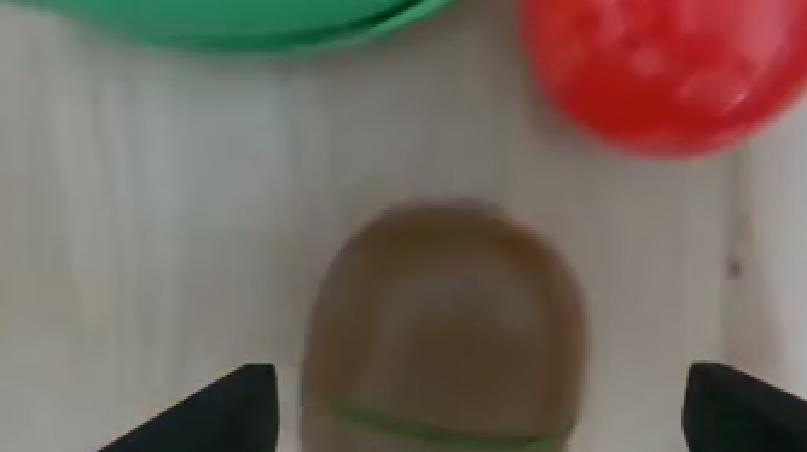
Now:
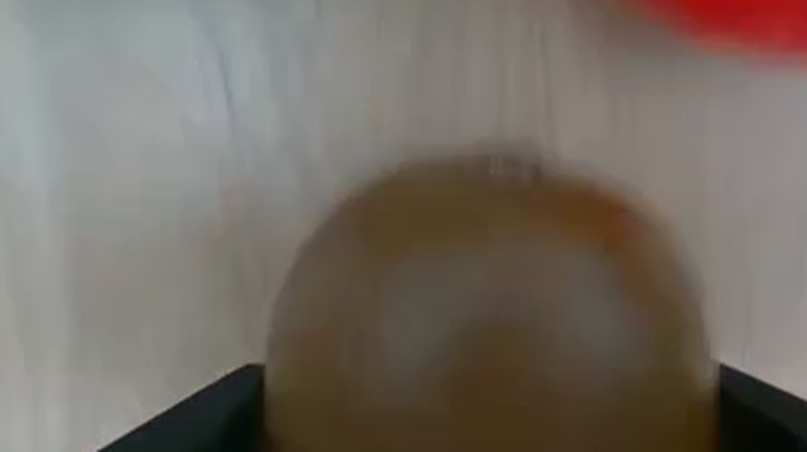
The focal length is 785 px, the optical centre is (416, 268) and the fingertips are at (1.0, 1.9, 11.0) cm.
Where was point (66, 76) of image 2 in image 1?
[194, 153]
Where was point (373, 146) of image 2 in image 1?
[390, 201]
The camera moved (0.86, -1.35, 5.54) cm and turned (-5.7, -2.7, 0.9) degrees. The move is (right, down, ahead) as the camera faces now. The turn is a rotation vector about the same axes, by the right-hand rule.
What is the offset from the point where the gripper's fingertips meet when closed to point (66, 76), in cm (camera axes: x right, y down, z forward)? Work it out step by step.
In image 1: (194, 153)
Lens distortion: small
Without the rotation = (194, 153) rotated by (5.7, 2.7, -0.9) degrees = (227, 77)
Disparity in x = 227 − 66 = 161 px
Pixels from centre = 227 − 416 = -189 px
Depth = (focal length × move right − pixels from centre × move ahead) / disparity = (785 × 0.86 − (-189) × 5.54) / 161 = (675.1 − (-1047.06)) / 161 = 1722.16 / 161 = 10.7 cm
Right of the camera = (x − centre x) × depth / focal length = (66 − 416) × 10.7 / 785 = -4.8 cm
Down from the camera = (y − centre y) × depth / focal length = (76 − 268) × 10.7 / 785 = -2.6 cm
Offset = (right, down, depth) − fingertips = (-4.8, -2.6, 10.7) − (1.0, 1.9, 11.0) = (-5.8, -4.5, -0.3) cm
If I closed now, would that point be between the fingertips? no
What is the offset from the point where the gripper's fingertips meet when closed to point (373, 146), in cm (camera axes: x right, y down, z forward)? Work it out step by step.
In image 1: (390, 201)
Lens distortion: small
Without the rotation = (390, 201) rotated by (5.7, 2.7, -0.9) degrees = (425, 122)
Disparity in x = 425 − 373 = 52 px
Pixels from centre = 425 − 416 = 9 px
Depth = (focal length × move right − pixels from centre × move ahead) / disparity = (785 × 0.86 − 9 × 5.54) / 52 = (675.1 − 49.86) / 52 = 625.24 / 52 = 12.0 cm
Right of the camera = (x − centre x) × depth / focal length = (373 − 416) × 12.0 / 785 = -0.7 cm
Down from the camera = (y − centre y) × depth / focal length = (146 − 268) × 12.0 / 785 = -1.9 cm
Offset = (right, down, depth) − fingertips = (-0.7, -1.9, 12.0) − (1.0, 1.9, 11.0) = (-1.7, -3.8, 1.0) cm
If I closed now, would that point be between the fingertips? no
